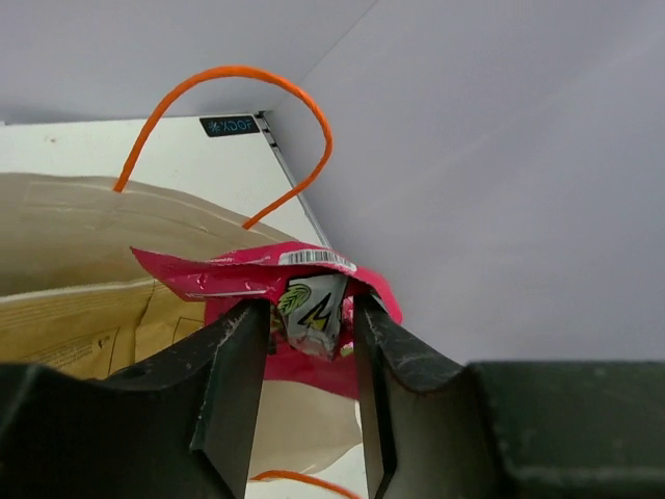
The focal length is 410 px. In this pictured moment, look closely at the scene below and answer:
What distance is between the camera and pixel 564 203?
1.679 ft

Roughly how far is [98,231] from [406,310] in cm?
55.2

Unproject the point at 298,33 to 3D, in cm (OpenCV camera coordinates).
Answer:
(-3.5, -30.1, 55.6)

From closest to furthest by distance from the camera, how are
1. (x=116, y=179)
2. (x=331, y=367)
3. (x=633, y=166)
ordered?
(x=331, y=367) → (x=116, y=179) → (x=633, y=166)

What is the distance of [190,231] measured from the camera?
24.4 centimetres

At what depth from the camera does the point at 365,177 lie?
2.193ft

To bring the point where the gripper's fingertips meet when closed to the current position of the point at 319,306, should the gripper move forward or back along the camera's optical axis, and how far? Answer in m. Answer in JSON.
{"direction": "back", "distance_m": 0.019}

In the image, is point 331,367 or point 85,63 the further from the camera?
point 85,63

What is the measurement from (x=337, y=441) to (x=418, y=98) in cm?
48.9

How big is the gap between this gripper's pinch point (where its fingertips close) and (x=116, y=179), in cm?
13.1

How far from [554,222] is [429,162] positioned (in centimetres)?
18.7

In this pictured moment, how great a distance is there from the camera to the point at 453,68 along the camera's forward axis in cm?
54.1

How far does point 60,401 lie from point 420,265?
0.643m

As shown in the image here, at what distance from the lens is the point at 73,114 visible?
0.474 meters

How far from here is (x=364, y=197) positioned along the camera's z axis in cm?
68.1

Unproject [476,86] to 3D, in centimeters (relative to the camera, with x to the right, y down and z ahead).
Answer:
(19.9, -21.8, 53.1)

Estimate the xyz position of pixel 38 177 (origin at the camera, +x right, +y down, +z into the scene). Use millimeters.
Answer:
(-130, -35, 184)

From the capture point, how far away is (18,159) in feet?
1.386

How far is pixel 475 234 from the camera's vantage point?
59.1 centimetres

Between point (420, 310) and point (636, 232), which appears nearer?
point (636, 232)

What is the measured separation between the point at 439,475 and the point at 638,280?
0.574 metres

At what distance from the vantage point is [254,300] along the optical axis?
0.129 m

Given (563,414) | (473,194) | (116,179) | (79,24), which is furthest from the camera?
(473,194)

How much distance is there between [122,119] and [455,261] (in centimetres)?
50.8

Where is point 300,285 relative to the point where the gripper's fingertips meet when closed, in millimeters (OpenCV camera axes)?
(-2, -7, -23)

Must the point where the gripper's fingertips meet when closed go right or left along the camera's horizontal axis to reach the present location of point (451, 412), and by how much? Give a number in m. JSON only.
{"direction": "right", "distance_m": 0.018}
